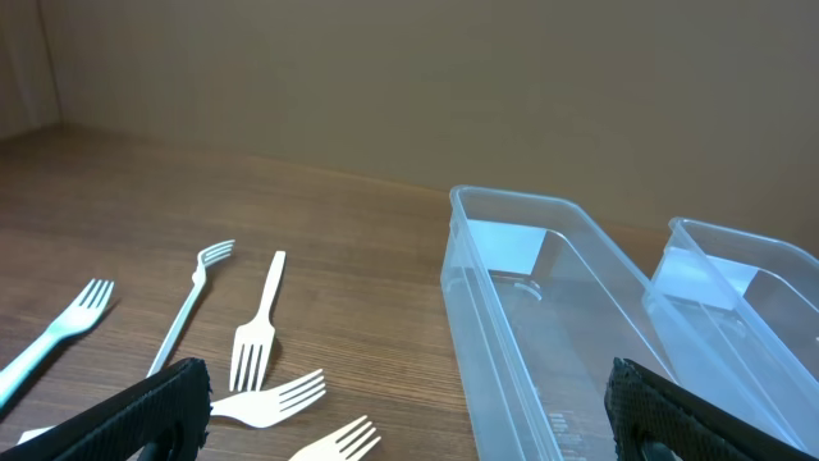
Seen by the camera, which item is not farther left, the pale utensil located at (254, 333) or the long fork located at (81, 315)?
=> the pale utensil
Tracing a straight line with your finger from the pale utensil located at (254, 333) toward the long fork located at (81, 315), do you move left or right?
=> left
